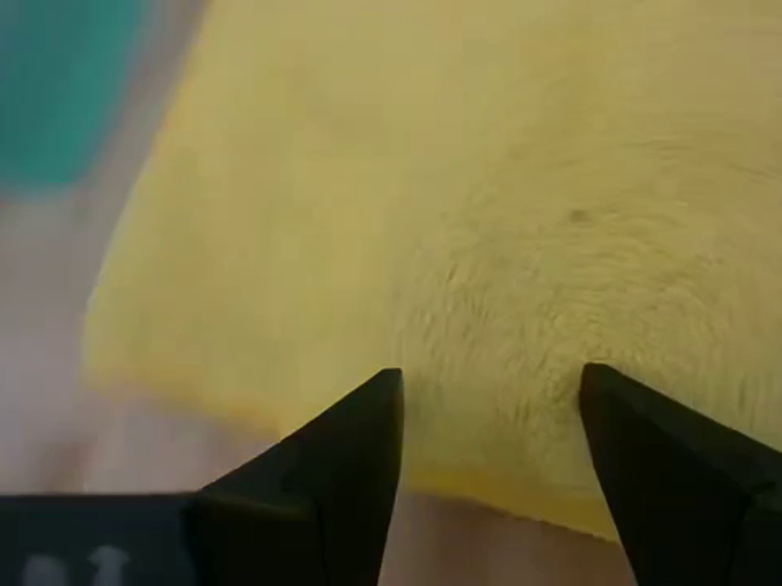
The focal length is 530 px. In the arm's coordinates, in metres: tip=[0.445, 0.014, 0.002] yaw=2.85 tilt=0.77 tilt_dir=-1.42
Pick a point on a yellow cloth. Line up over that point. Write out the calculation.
Yellow cloth: at (481, 194)
Where the gripper would land: (497, 394)
Gap right in the picture ≈ -0.001 m
Gap up in the picture ≈ 0.049 m
Picture right, in the arm's axes = (cos(yaw), sin(yaw)) = (cos(2.85), sin(2.85)) = (-0.958, 0.287)
Picture up, in the arm's axes = (-sin(yaw), cos(yaw)) = (-0.287, -0.958)
Move = gap right × picture right + gap up × picture up = -0.001 × (-0.958, 0.287) + 0.049 × (-0.287, -0.958) = (-0.013, -0.047) m
Goal = tip + move = (0.445, 0.014) + (-0.013, -0.047) = (0.432, -0.033) m
Distance to move = √((-0.013)² + (-0.047)²) = 0.049 m
Lined up before moving (within 0.02 m)? 0.049 ≥ 0.02, so no
